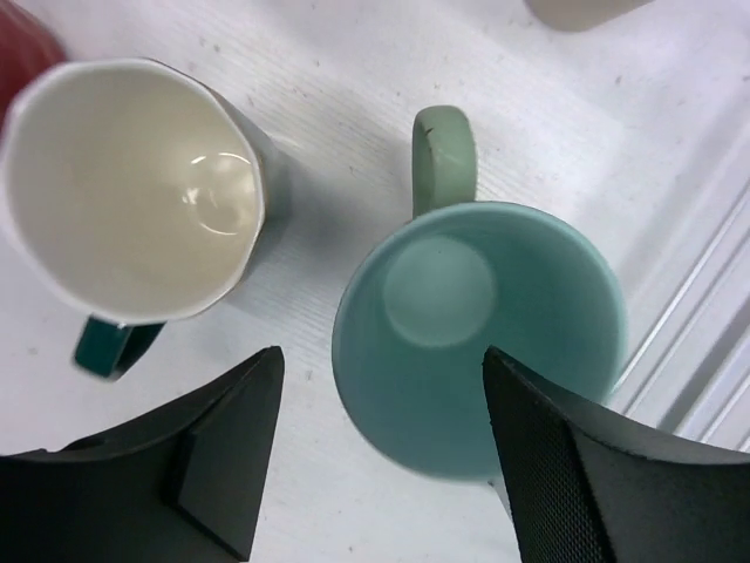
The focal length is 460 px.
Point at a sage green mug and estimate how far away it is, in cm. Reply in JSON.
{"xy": [469, 340], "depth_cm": 25.2}
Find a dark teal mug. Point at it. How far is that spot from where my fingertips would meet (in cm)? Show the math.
Where the fingertips would meet: at (380, 344), depth ≈ 14.9 cm
Dark teal mug: at (130, 189), depth ≈ 17.2 cm
Ahead = object depth - fingertip depth = 17.2 - 14.9 = 2.3 cm
Right of the fingertips ≈ -9.4 cm
Down from the fingertips ≈ -5.5 cm
Total distance = √(ahead² + right² + down²) = √(2.3² + (-9.4)² + (-5.5)²) = 11.1 cm
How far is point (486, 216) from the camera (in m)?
0.161
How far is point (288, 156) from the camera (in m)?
0.244
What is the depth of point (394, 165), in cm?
24.8
